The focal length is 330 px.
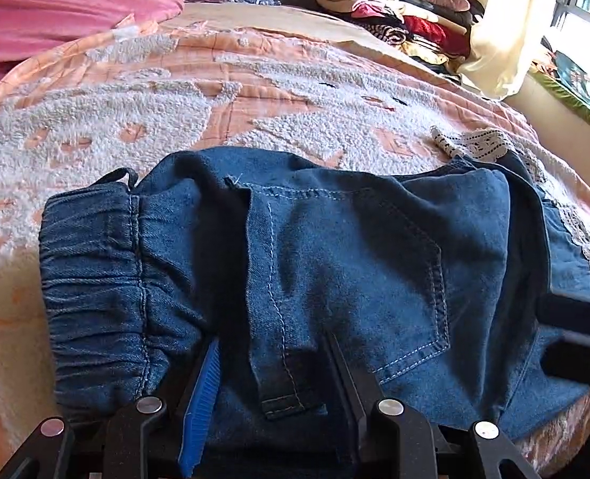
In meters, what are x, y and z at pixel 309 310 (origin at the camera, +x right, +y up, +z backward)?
(0.006, -0.027, -0.124)

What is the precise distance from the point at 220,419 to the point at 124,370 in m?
0.036

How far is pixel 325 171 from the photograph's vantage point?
181 mm

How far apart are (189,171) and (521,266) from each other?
218 millimetres

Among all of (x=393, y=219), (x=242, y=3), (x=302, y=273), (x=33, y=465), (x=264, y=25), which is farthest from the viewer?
(x=242, y=3)

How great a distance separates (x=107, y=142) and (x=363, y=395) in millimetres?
246

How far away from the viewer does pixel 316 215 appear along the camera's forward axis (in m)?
0.158

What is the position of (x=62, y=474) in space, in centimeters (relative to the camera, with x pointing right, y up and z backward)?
(-4.9, -4.9, -4.3)

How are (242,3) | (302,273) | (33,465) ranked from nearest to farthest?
(33,465), (302,273), (242,3)

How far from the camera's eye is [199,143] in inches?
9.36

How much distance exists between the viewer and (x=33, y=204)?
0.517 ft

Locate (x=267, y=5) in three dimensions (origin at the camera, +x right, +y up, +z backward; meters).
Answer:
(-0.119, 1.320, -1.494)

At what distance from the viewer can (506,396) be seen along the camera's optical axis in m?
0.133

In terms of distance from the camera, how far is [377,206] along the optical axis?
17.4 cm

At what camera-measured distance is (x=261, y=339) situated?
0.360 ft

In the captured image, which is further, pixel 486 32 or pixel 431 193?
pixel 486 32

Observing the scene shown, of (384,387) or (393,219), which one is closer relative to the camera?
(384,387)

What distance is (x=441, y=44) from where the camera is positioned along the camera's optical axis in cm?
156.5

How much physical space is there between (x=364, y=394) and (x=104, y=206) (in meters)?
0.106

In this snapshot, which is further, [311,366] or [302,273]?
[302,273]

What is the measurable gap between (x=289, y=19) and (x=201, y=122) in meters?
1.032

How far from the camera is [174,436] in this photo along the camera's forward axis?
64 millimetres

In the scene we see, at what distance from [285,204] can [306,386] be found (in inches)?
3.24
